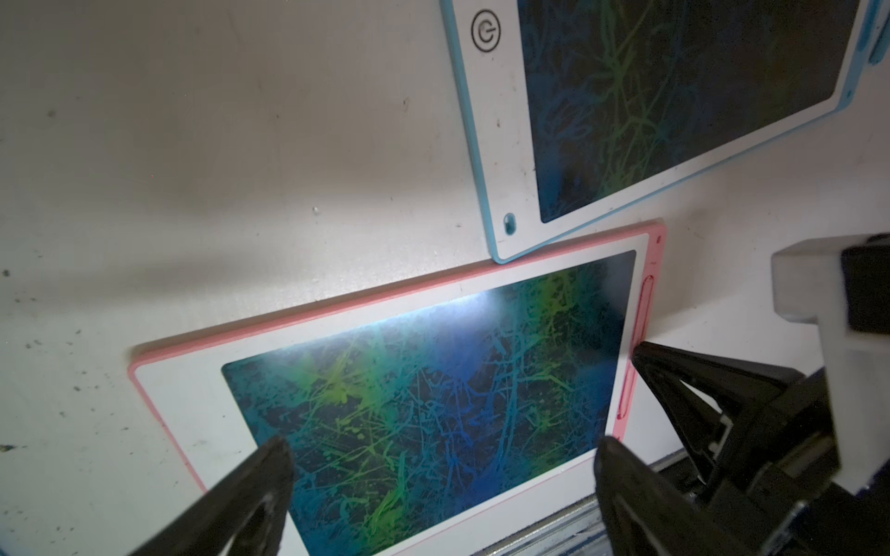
Question: What's the distance from my viewpoint to the tablet at pixel (443, 390)? No need to be exact.
Answer: ~18 centimeters

